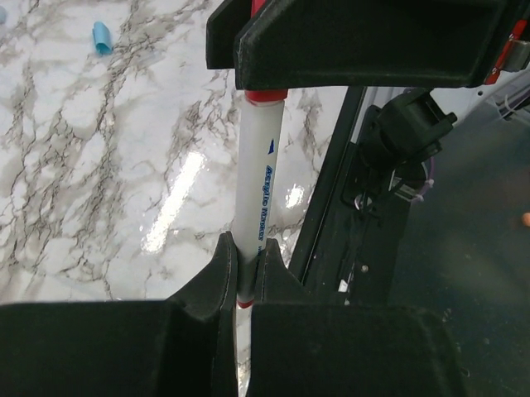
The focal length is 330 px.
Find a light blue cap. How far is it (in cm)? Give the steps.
Position in the image: (100, 32)
Edge pixels: (99, 22), (104, 54)
Size in the image = √((104 − 99)² + (54 − 22)²) = 32 px
True size ≈ 4.3 cm
Distance from the camera = focal length × true size ÷ size in the image = 330 × 4.3 ÷ 32 = 44.3 cm
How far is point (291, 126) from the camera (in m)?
0.508
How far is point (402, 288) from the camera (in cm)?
46.8
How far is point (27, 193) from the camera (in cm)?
37.3
